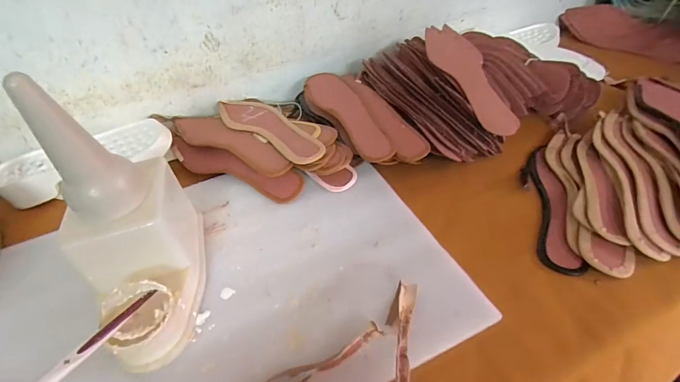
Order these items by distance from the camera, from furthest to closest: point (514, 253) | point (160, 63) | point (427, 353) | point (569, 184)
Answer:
point (160, 63)
point (569, 184)
point (514, 253)
point (427, 353)

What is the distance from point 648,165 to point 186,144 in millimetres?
664

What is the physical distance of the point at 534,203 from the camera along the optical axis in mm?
471

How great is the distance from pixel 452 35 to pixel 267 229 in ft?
1.538

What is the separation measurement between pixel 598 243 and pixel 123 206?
0.509 meters

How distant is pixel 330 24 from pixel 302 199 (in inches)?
13.92

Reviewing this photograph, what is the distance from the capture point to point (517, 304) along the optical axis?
1.233ft

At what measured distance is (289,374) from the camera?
0.336 metres

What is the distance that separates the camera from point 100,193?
342 mm

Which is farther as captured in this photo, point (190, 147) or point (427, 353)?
point (190, 147)

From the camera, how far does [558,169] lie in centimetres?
49.9

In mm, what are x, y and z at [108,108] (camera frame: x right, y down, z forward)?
(-375, -133, 581)

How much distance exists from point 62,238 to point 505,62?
0.652m

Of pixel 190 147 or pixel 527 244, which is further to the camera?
pixel 190 147

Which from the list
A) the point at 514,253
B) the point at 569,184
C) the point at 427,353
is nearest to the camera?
the point at 427,353

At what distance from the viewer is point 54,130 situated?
0.300 metres

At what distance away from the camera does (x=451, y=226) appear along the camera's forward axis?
0.463 metres

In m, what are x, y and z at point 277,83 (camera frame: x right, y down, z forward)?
(-0.118, -0.204, 0.677)

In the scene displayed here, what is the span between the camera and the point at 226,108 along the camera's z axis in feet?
2.014

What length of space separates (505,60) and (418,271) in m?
0.422

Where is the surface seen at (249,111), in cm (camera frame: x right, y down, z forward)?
(-15.2, -13.3, 60.1)

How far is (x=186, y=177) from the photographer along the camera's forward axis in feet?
1.896

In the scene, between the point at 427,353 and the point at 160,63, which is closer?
the point at 427,353
